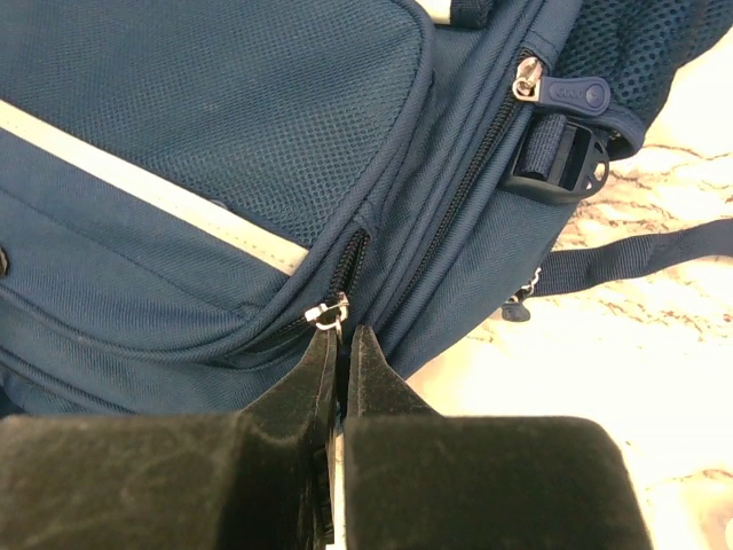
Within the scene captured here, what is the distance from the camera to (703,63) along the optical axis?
0.245 metres

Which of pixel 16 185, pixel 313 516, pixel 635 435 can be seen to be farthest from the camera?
pixel 635 435

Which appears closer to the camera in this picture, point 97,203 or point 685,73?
point 97,203

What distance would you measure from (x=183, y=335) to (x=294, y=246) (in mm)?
47

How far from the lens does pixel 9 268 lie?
0.159 m

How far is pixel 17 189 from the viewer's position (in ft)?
0.524

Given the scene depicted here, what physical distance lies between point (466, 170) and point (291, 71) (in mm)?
69

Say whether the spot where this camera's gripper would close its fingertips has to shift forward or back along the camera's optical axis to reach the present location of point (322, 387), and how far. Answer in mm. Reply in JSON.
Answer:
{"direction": "back", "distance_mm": 56}

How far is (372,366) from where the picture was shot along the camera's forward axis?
10.5 centimetres

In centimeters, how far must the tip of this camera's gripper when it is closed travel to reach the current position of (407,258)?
3.2

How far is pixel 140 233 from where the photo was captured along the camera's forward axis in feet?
0.484

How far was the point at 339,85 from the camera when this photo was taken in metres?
0.148

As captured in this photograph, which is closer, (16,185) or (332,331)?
(332,331)

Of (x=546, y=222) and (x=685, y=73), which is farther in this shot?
(x=685, y=73)

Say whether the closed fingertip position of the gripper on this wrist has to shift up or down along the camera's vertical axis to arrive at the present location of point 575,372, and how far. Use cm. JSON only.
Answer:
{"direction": "down", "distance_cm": 3.1}

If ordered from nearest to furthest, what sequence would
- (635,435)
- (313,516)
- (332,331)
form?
(313,516) < (332,331) < (635,435)

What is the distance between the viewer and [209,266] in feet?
0.470

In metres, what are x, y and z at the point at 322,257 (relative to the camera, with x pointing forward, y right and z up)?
(0.137, -0.015, 0.006)

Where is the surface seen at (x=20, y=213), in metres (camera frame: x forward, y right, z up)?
(0.159, -0.126, 0.023)

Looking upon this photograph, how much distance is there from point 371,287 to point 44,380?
129 mm

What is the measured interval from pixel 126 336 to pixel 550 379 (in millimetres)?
203

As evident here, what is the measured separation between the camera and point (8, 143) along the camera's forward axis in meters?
0.163

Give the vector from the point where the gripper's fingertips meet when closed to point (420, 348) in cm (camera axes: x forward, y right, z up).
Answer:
(2.3, 2.5, -0.8)

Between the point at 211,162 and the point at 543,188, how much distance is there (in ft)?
0.375

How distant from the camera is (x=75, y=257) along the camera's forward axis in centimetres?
15.5

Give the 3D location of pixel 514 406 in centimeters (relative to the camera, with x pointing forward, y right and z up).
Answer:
(24.1, 7.8, -6.9)
